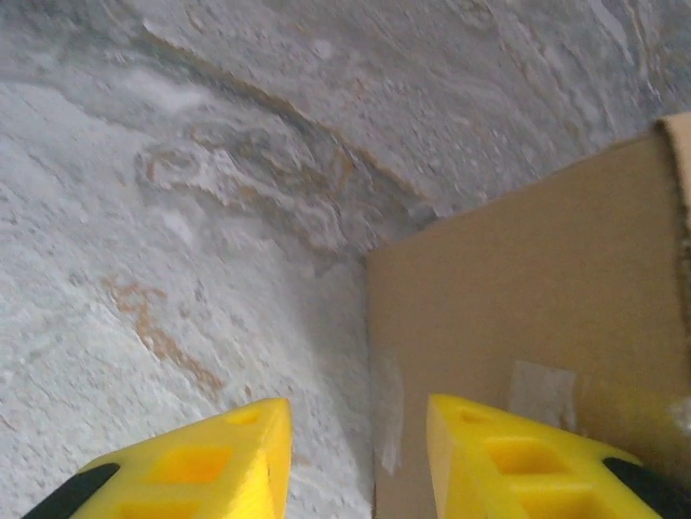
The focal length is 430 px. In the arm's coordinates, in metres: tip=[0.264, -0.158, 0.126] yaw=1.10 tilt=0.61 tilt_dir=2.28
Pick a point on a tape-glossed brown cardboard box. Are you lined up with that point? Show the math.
Tape-glossed brown cardboard box: pixel (538, 305)
Going straight down, the gripper lands at: (296, 358)
Offset right in the picture ~ 0.042 m
Offset up in the picture ~ 0.025 m
Picture right, in the arm's axes = (cos(yaw), sin(yaw)) = (cos(1.10), sin(1.10)) = (0.454, 0.891)
Picture up, in the arm's axes = (-sin(yaw), cos(yaw)) = (-0.891, 0.454)
Move = offset right * picture right + offset up * picture up = 0.042 * (0.454, 0.891) + 0.025 * (-0.891, 0.454) = (-0.003, 0.049) m
Target = tip + move = (0.264, -0.158) + (-0.003, 0.049) = (0.261, -0.109) m
Length of the move = sqrt((-0.003)**2 + 0.049**2) = 0.049 m
Lined up (within 0.02 m)? 0.049 >= 0.02, so no
